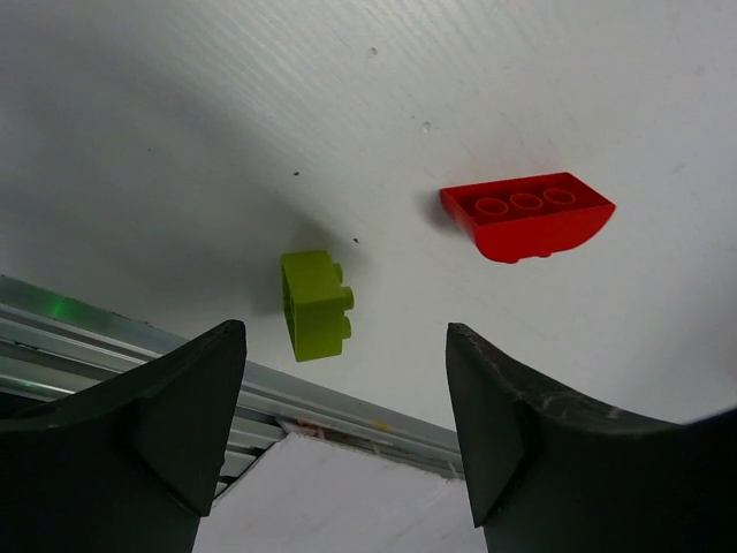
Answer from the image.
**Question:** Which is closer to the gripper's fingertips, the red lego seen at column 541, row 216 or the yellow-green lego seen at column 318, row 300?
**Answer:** yellow-green lego

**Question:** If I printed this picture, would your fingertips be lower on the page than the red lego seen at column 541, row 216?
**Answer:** yes

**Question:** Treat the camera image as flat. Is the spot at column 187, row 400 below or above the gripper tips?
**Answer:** below

